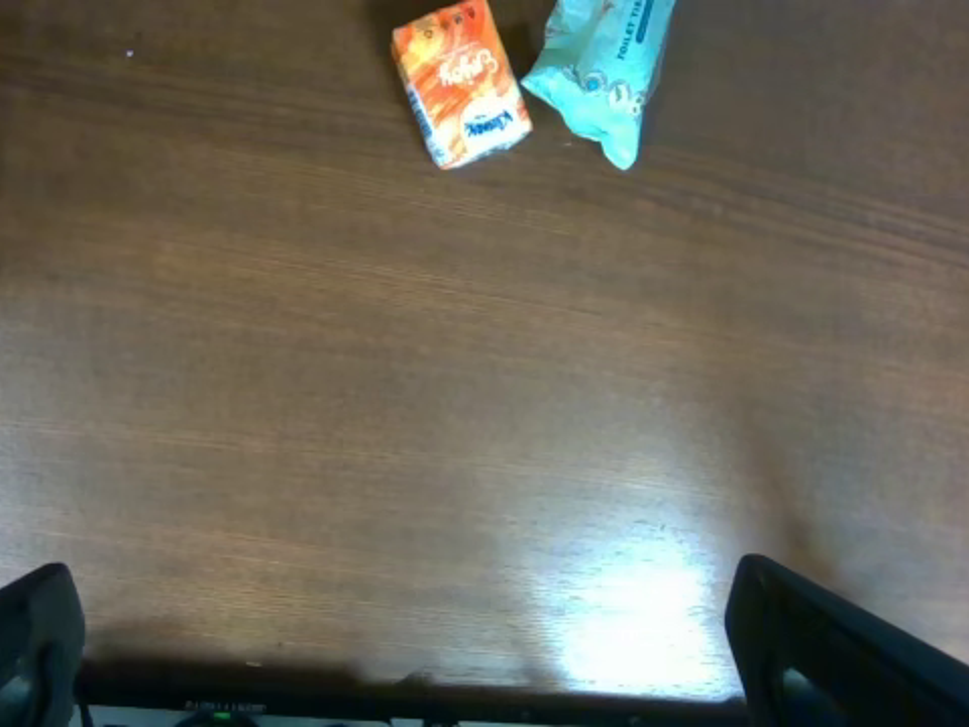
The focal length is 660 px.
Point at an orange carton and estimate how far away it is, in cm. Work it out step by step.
Position in the image: (451, 57)
Endpoints: (410, 102), (510, 65)
Span in the image = sqrt((510 - 410)^2 + (102 - 65)^2) = 107 px
Real span: about 5.6 cm
Depth = focal length * real span / span in the image = 660 * 5.6 / 107 = 34.5 cm
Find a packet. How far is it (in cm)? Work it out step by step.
Position in the image: (594, 77)
Endpoints: (539, 54), (655, 87)
Span in the image = sqrt((655 - 539)^2 + (87 - 54)^2) = 121 px
Real span: about 6.5 cm
Depth = focal length * real span / span in the image = 660 * 6.5 / 121 = 35.5 cm
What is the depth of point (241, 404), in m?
0.37
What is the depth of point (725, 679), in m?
0.45
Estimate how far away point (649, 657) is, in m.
0.44
